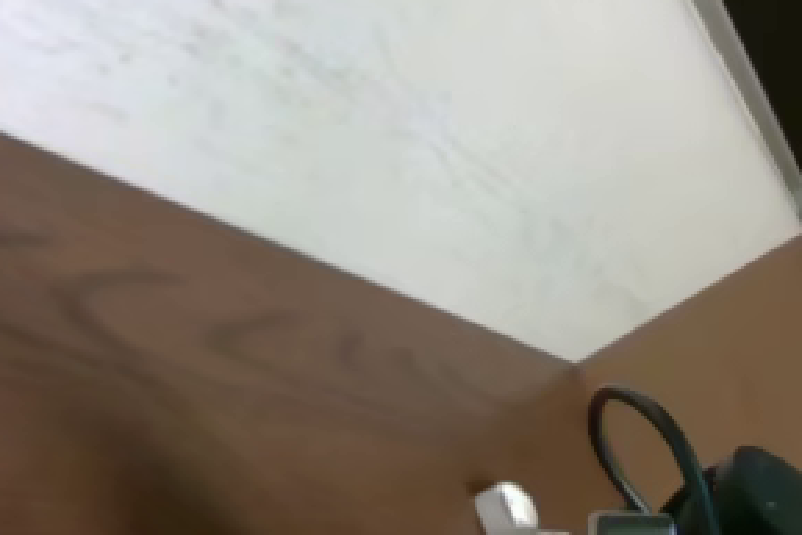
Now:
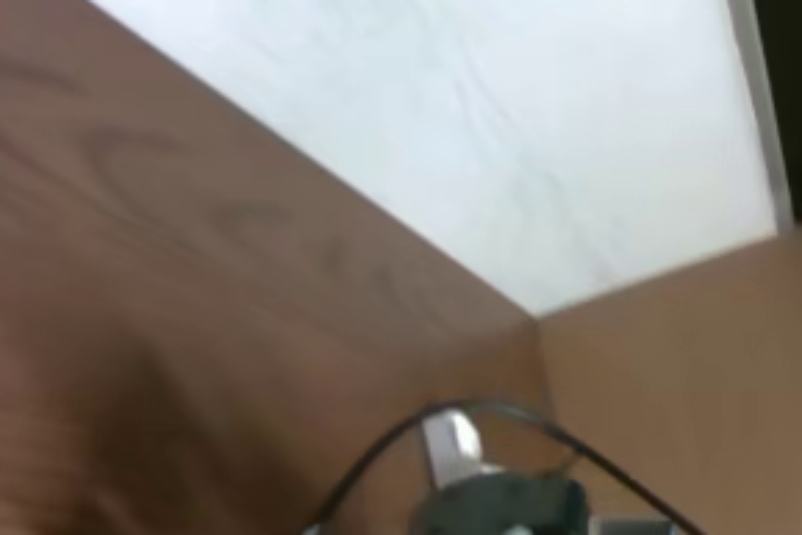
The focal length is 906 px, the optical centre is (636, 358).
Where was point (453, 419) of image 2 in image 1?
[503, 491]
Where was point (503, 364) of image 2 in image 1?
[549, 420]
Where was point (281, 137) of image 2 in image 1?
[274, 241]
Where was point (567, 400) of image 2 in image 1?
[623, 441]
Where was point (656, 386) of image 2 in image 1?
[709, 410]
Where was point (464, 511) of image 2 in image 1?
moved
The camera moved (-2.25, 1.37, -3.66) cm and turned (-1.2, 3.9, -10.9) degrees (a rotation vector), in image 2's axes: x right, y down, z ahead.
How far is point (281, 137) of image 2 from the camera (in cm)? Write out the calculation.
In image 1: (274, 241)
Lens distortion: small
Corrected for the turn = (274, 241) rotated by (1.2, -3.9, 10.9) degrees = (231, 143)
Shift in x = 231 - 281 = -50 px
Pixels from centre = 231 - 636 = -405 px
Depth = (focal length * move right - pixels from centre * move ahead) / shift = (906 * (-2.25) - (-405) * (-3.66)) / (-50) = (-2038.5 - 1482.3) / (-50) = -3520.8 / (-50) = 70.4 cm
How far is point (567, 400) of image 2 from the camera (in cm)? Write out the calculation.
In image 1: (623, 441)
Lens distortion: small
Corrected for the turn = (623, 441) rotated by (1.2, -3.9, 10.9) degrees = (548, 412)
Shift in x = 548 - 567 = -19 px
Pixels from centre = 548 - 636 = -88 px
Depth = (focal length * move right - pixels from centre * move ahead) / shift = (906 * (-2.25) - (-88) * (-3.66)) / (-19) = (-2038.5 - 322.08) / (-19) = -2360.58 / (-19) = 124.2 cm
